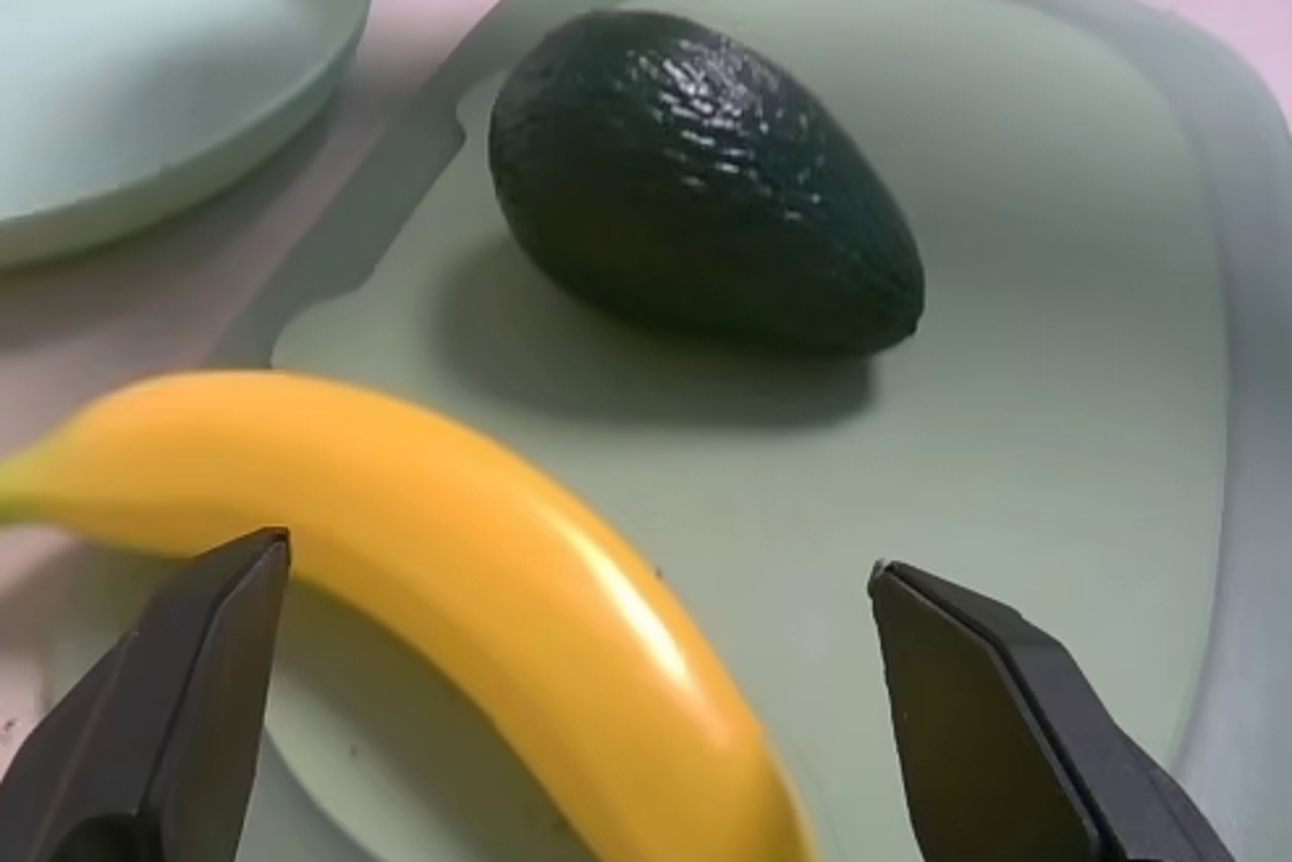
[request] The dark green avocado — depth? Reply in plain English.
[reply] The depth is 20.2 centimeters.
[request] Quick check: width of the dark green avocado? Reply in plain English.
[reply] 8.4 centimeters, roughly.
